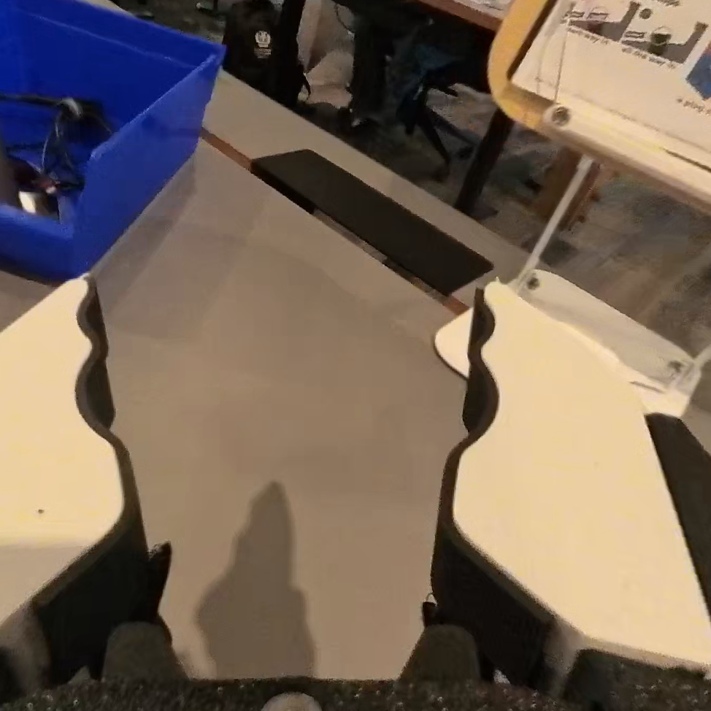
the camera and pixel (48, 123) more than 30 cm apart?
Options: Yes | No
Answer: Yes
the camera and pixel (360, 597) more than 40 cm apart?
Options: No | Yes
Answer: No
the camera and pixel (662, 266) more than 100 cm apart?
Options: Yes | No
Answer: Yes
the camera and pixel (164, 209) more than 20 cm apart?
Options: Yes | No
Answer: Yes
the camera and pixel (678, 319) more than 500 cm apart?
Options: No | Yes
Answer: No
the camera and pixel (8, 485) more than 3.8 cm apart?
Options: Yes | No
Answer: Yes
